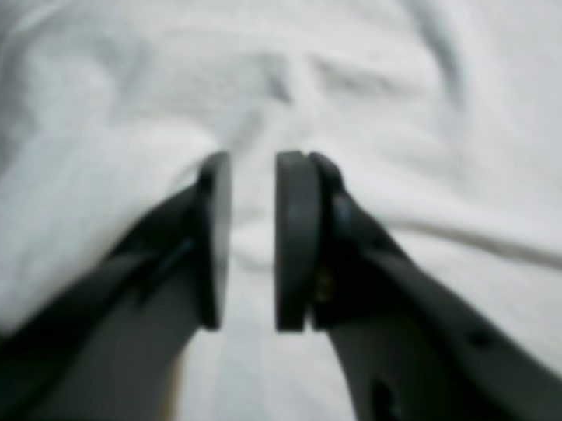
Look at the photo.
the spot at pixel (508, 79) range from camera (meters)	0.19
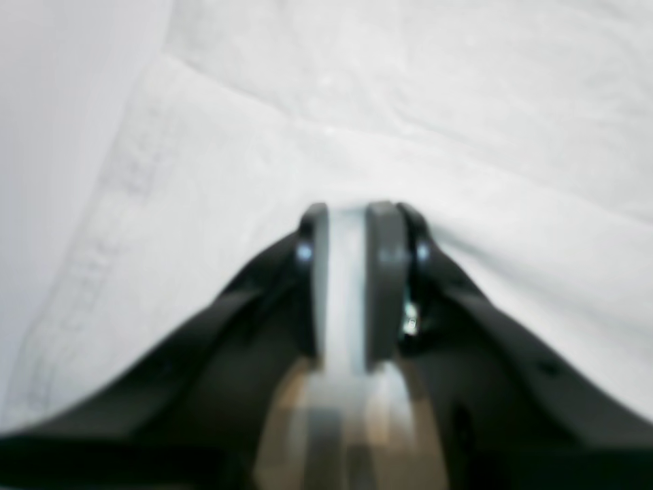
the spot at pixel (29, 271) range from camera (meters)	0.15
